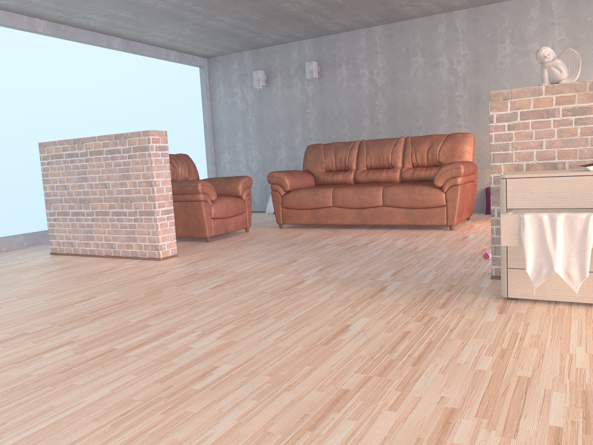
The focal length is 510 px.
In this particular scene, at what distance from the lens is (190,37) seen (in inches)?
268

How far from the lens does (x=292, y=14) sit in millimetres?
6055

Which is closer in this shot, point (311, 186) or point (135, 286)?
point (135, 286)

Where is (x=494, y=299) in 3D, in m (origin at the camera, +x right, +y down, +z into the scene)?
(0.98, 0.38, 2.53)

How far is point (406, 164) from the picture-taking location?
18.9ft

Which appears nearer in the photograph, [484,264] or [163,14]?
[484,264]

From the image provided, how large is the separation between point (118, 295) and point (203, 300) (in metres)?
0.61

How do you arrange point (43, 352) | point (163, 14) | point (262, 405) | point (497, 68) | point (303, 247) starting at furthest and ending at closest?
point (497, 68)
point (163, 14)
point (303, 247)
point (43, 352)
point (262, 405)

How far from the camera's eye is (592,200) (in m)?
2.27

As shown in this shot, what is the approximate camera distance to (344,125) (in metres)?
7.19

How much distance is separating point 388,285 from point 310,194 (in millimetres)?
2775

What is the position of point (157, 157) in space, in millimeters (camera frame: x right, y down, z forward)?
(-1127, -529, 4173)

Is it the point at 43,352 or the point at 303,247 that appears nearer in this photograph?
the point at 43,352

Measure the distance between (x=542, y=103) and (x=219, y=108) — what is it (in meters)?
6.14

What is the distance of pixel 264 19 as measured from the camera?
6.18m

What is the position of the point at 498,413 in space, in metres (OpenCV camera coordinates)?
(0.56, 0.53, 1.43)

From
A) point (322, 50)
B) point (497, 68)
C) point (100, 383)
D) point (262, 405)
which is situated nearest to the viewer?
point (262, 405)

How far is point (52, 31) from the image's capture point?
581cm

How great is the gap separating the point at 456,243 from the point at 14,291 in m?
3.29

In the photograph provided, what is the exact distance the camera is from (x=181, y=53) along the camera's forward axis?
7.67 meters

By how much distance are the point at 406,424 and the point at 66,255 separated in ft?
13.7

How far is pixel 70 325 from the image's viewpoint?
99.2 inches

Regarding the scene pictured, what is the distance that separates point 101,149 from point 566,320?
372 centimetres
